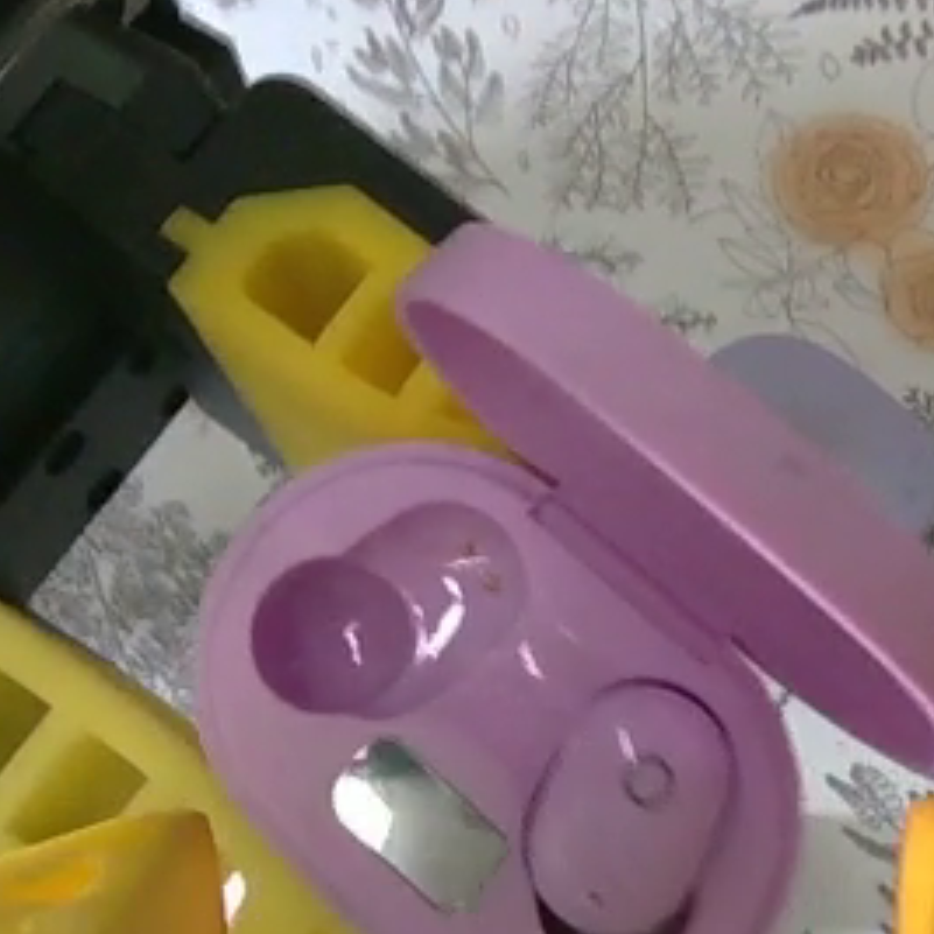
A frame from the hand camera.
Input: With a single light equally far from each, which of the lilac earbud at pixel x=631, y=799 or the lilac charging case at pixel x=491, y=711 would shade a bigger patch of the surface behind it?
Output: The lilac charging case.
Input: Would the test x > width / 2 evaluate to true for the lilac earbud at pixel x=631, y=799?
Output: Yes.
